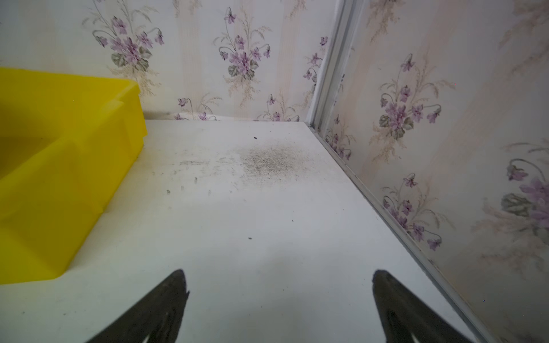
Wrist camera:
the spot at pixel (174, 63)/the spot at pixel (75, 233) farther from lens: the spot at pixel (174, 63)
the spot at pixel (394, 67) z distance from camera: 13.8 inches
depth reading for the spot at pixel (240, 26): 15.8 inches
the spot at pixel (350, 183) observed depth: 13.3 inches
